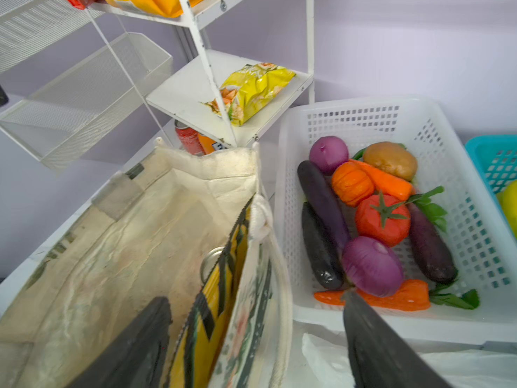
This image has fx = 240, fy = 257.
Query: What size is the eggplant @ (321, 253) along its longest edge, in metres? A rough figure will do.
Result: about 0.14 m
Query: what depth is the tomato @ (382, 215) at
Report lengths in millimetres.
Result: about 341 mm
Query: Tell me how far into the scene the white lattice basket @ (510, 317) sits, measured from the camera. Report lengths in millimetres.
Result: about 230 mm
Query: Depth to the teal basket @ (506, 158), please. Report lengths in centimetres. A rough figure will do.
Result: about 34 cm
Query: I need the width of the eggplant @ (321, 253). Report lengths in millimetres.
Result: about 41 mm
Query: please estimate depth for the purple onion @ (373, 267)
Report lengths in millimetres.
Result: about 289 mm
